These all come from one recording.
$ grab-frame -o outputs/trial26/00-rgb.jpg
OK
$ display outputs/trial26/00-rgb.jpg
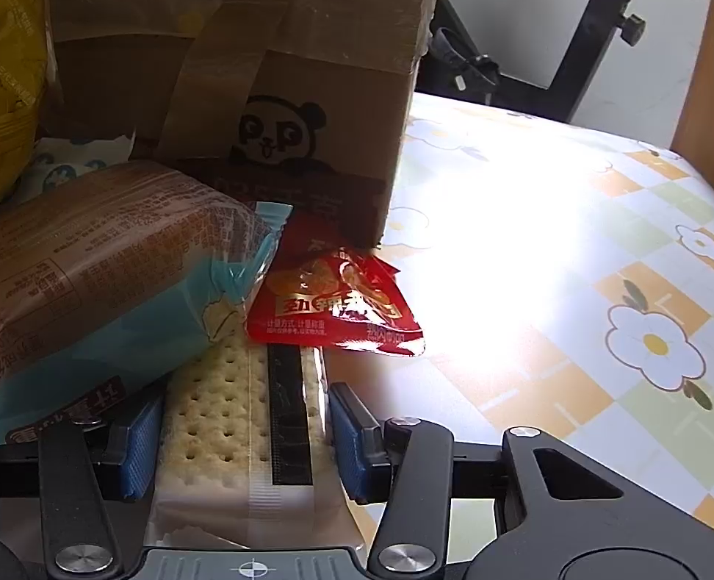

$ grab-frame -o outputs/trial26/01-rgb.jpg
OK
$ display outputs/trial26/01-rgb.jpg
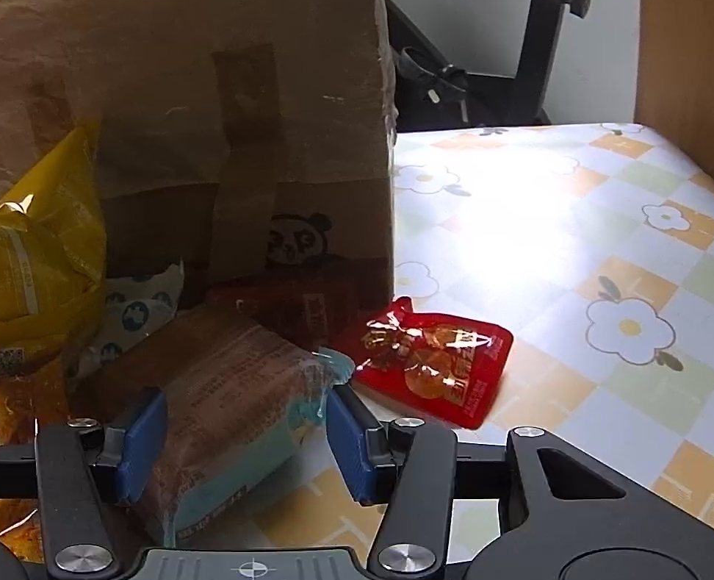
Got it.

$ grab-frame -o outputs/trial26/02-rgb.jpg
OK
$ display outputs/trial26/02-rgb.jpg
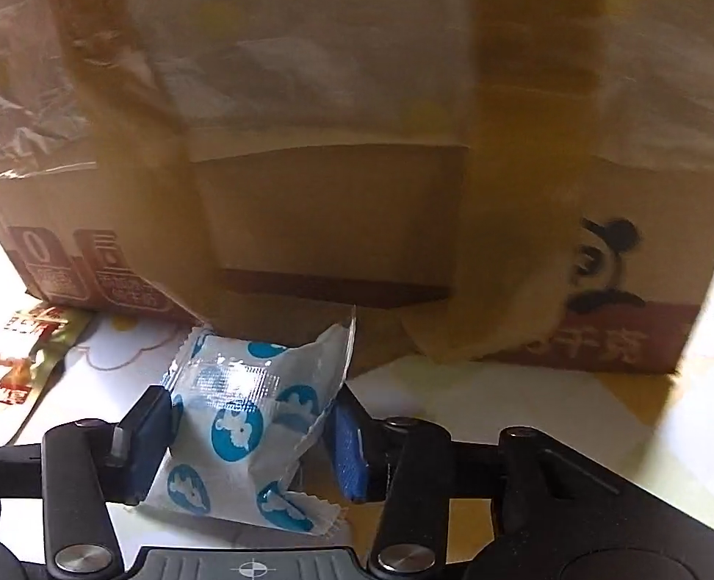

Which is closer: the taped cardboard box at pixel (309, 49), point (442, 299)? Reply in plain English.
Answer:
The taped cardboard box at pixel (309, 49) is nearer the lens.
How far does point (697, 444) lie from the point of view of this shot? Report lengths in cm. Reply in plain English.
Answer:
It's about 15.2 centimetres away.
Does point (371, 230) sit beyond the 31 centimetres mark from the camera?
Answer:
No.
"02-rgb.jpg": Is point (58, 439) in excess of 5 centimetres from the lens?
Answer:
Yes.
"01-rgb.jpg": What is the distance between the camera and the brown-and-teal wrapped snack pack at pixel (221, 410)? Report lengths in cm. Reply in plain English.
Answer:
19.4 centimetres from the camera.
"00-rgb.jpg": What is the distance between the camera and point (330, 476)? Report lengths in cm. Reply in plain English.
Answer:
11.1 centimetres, roughly.
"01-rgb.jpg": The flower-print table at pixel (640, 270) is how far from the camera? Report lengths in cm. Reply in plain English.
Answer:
Roughly 33.2 centimetres.
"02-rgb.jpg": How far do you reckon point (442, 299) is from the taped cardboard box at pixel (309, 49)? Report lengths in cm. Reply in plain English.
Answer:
It comes to 8.5 centimetres.
